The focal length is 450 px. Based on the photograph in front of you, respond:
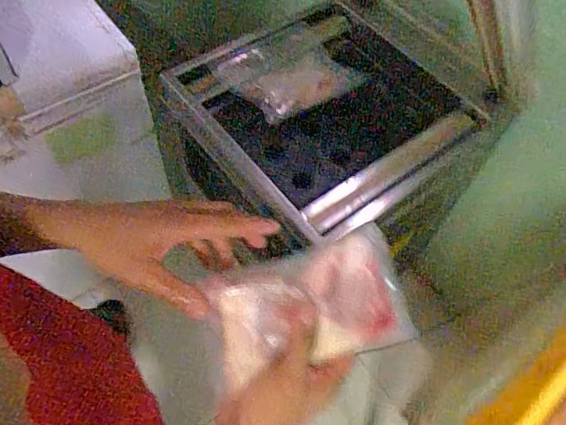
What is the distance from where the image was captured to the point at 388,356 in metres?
1.349

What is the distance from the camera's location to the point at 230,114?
85.4cm

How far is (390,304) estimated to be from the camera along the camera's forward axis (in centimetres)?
42.6

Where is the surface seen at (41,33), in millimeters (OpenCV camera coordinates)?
(-491, -365, 918)

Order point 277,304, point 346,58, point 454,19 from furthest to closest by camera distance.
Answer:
point 346,58, point 454,19, point 277,304

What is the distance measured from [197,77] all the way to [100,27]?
0.269m

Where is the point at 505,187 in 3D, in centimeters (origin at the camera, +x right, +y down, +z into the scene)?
(48.6, -5.5, 98.4)

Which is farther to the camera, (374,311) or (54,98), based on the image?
(54,98)

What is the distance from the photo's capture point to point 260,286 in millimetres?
389

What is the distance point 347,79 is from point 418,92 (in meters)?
0.149

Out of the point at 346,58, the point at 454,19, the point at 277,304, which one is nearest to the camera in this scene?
the point at 277,304

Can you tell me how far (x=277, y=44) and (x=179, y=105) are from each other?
240mm

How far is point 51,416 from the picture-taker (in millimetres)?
398

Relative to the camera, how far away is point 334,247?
0.409 m

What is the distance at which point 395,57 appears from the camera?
909 millimetres

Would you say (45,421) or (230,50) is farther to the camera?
(230,50)

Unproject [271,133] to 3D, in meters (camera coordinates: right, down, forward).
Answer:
(-0.021, -0.150, 0.854)

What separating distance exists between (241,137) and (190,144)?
131 mm

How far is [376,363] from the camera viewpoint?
135.9cm

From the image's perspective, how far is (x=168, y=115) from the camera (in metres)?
0.921

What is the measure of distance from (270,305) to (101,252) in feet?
0.490

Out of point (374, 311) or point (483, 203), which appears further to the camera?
point (483, 203)

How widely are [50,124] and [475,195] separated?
91.1 centimetres
